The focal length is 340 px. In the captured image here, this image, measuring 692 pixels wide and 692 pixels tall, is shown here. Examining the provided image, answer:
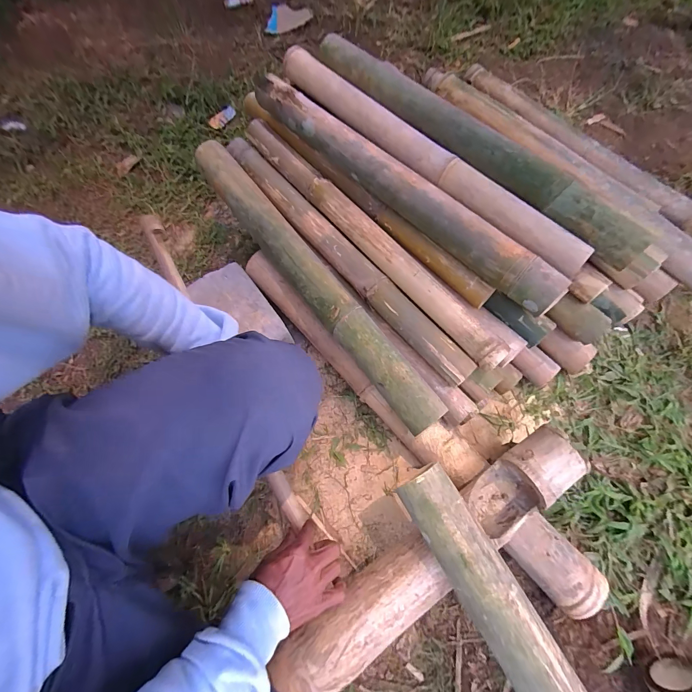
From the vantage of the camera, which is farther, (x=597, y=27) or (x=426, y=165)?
(x=597, y=27)

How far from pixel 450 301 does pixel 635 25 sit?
3.976 feet

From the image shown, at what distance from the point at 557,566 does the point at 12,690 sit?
66.2 centimetres

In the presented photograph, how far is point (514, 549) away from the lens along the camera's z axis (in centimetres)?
57.1

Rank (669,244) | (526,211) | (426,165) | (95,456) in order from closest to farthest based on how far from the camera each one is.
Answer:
(95,456) → (526,211) → (426,165) → (669,244)

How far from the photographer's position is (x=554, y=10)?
1012 millimetres

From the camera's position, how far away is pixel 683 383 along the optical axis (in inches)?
28.23

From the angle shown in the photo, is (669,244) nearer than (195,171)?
Yes

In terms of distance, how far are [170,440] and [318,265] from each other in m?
0.415

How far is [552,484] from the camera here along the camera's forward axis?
49.2cm

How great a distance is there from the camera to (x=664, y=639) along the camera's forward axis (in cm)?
57.0

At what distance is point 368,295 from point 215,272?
0.328m

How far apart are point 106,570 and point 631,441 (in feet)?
2.922

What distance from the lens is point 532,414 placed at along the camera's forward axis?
68.6 centimetres

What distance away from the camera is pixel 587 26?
3.306ft

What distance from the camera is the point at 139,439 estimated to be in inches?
11.00

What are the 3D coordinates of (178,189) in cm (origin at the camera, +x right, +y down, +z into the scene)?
(-45.3, -42.3, 91.6)

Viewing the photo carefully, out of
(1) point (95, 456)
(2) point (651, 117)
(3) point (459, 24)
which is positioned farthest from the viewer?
(3) point (459, 24)

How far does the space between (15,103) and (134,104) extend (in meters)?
0.333

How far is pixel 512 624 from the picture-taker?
389 millimetres

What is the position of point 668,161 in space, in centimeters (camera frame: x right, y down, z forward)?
(82.4, -47.3, 86.7)

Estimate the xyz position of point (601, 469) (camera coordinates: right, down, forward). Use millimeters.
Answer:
(506, 245, 670)

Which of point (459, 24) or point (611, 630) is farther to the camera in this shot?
point (459, 24)
